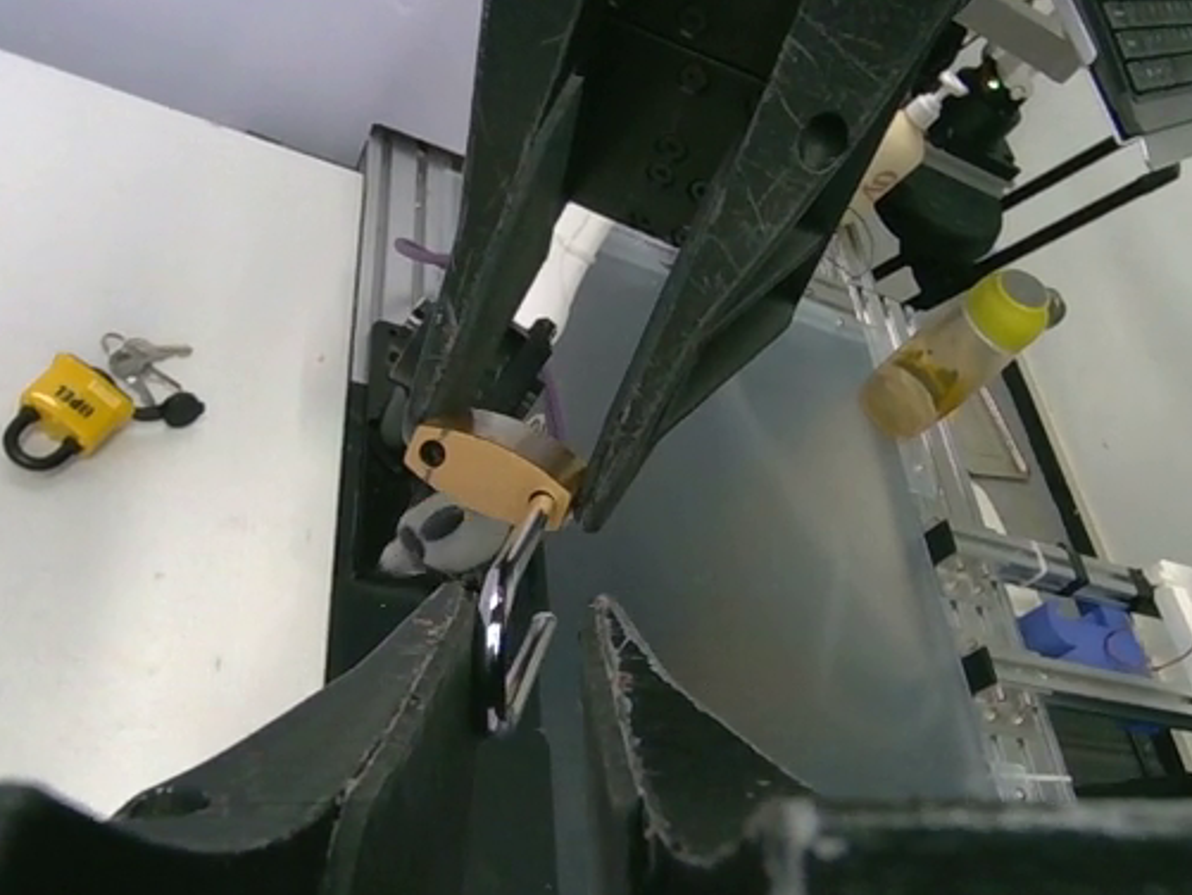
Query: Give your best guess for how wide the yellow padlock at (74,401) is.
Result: My estimate is 6.4 cm.
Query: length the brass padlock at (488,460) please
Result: 3.2 cm end to end.
